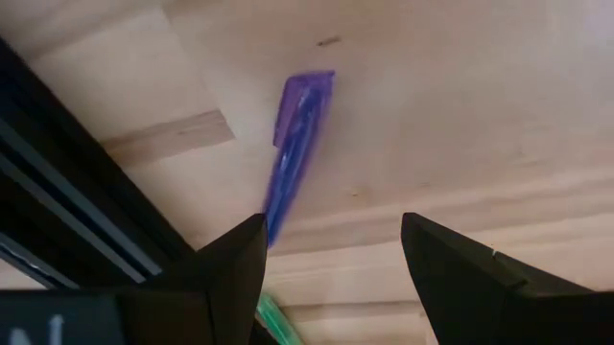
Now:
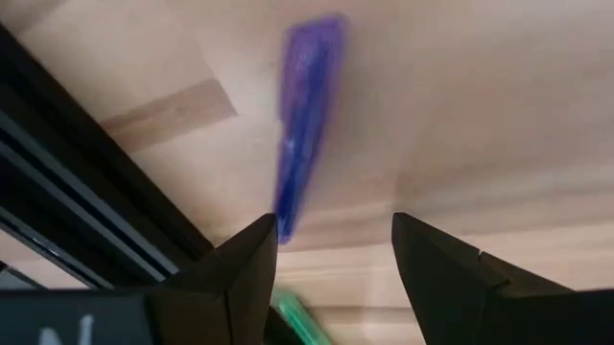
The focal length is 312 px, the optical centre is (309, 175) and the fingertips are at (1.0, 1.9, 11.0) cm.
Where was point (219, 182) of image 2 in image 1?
[209, 196]
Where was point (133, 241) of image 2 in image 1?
[122, 248]
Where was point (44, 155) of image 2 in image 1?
[49, 172]
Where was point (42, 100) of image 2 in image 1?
[48, 120]
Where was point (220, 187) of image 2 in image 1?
[209, 200]
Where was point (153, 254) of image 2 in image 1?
[141, 260]
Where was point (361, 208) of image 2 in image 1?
[337, 217]
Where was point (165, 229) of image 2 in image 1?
[152, 238]
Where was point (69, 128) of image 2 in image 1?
[72, 147]
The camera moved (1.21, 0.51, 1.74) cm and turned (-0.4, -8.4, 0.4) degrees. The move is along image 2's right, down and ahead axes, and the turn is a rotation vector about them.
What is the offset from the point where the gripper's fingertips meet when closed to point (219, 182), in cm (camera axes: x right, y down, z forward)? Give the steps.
Same point in image 1: (209, 196)
Lens distortion: small
Without the rotation = (209, 196) rotated by (0.4, 8.4, -0.4) degrees = (258, 194)
Disparity in x = 258 - 219 = 39 px
Pixels from centre = 258 - 309 = -51 px
Depth = (focal length * move right - pixels from centre * move ahead) / disparity = (312 * 1.21 - (-51) * 1.74) / 39 = (377.52 - (-88.74)) / 39 = 466.26 / 39 = 12.0 cm
Right of the camera = (x - centre x) * depth / focal length = (219 - 309) * 12.0 / 312 = -3.5 cm
Down from the camera = (y - centre y) * depth / focal length = (182 - 175) * 12.0 / 312 = 0.3 cm
Offset = (right, down, depth) - fingertips = (-3.5, 0.3, 12.0) - (1.0, 1.9, 11.0) = (-4.5, -1.6, 1.0) cm
Between the fingers? no
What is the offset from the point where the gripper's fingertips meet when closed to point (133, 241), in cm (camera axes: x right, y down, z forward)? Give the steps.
Same point in image 1: (122, 248)
Lens distortion: small
Without the rotation = (122, 248) rotated by (0.4, 8.4, -0.4) degrees = (180, 242)
Disparity in x = 180 - 133 = 47 px
Pixels from centre = 180 - 309 = -129 px
Depth = (focal length * move right - pixels from centre * move ahead) / disparity = (312 * 1.21 - (-129) * 1.74) / 47 = (377.52 - (-224.46)) / 47 = 601.98 / 47 = 12.8 cm
Right of the camera = (x - centre x) * depth / focal length = (133 - 309) * 12.8 / 312 = -7.2 cm
Down from the camera = (y - centre y) * depth / focal length = (241 - 175) * 12.8 / 312 = 2.7 cm
Offset = (right, down, depth) - fingertips = (-7.2, 2.7, 12.8) - (1.0, 1.9, 11.0) = (-8.2, 0.8, 1.8) cm
Between the fingers? no
